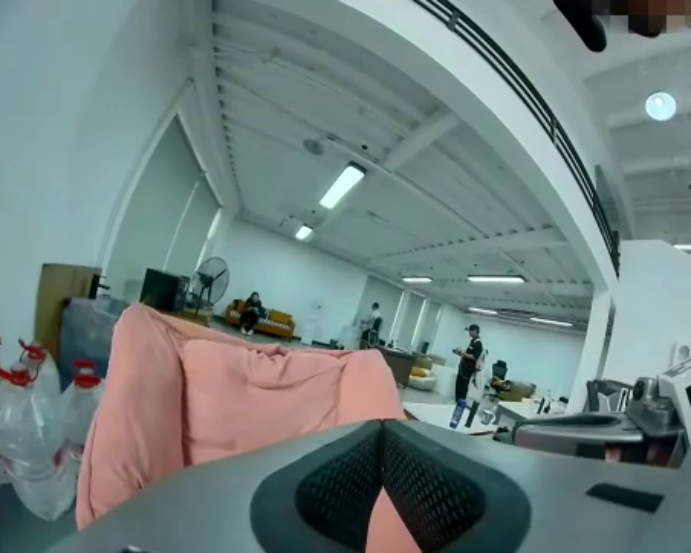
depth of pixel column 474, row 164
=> 6.4 feet.
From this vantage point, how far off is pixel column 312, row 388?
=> 1.6 feet.
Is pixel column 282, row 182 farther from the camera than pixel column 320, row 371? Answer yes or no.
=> Yes.
